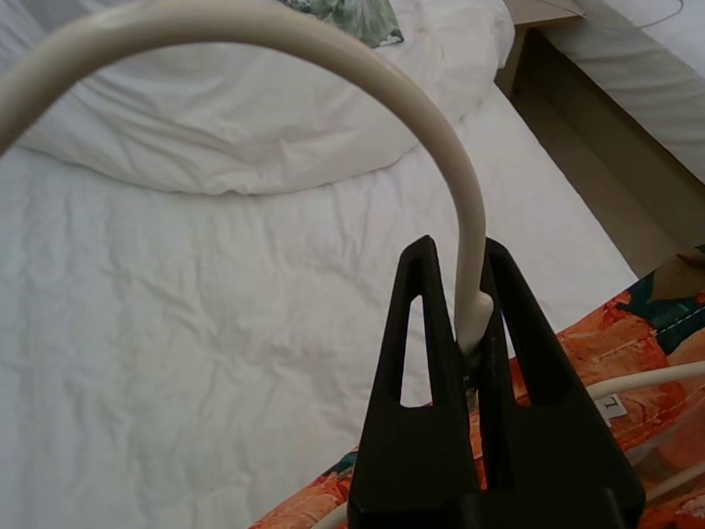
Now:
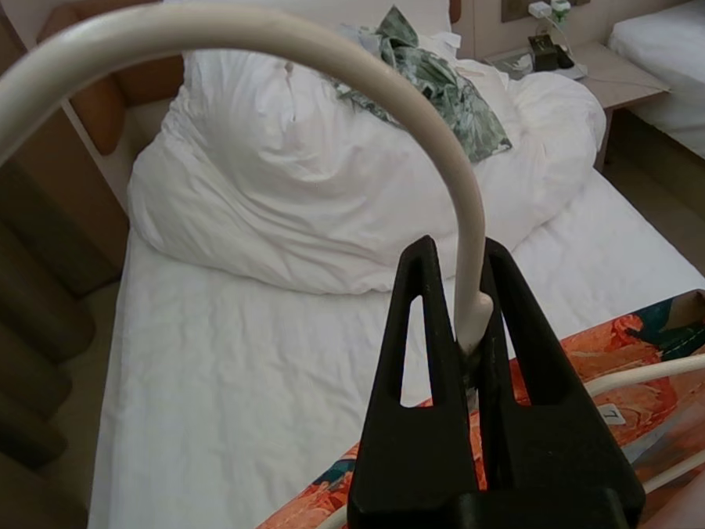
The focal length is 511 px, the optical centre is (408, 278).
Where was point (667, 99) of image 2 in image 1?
[580, 25]
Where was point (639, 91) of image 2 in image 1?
[554, 11]
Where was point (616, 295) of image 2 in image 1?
[498, 218]
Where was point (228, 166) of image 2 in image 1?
[43, 15]
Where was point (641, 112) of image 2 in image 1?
[553, 37]
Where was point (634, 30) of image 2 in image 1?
out of view
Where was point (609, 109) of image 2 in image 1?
[520, 27]
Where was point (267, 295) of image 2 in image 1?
[102, 188]
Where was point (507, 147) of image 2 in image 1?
[398, 40]
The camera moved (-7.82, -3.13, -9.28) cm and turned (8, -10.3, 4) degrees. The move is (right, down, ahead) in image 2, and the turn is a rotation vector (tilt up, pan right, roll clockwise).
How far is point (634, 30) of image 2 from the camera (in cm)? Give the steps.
In image 1: out of view, so can't triangulate
Estimated depth ≈ 193.3 cm
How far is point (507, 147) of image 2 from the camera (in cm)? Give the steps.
In image 1: (398, 40)
Lens distortion: small
With the camera's turn undone = (398, 40) rotated by (-8, 10.3, -4) degrees = (475, 118)
Shift in x = 475 - 507 = -32 px
Pixels from centre = 475 - 408 = 67 px
Depth = (focal length × move right - pixels from centre × move ahead) / shift = (511 × (-7.82) - 67 × (-9.28)) / (-32) = (-3996.02 - (-621.76)) / (-32) = -3374.26 / (-32) = 105.4 cm
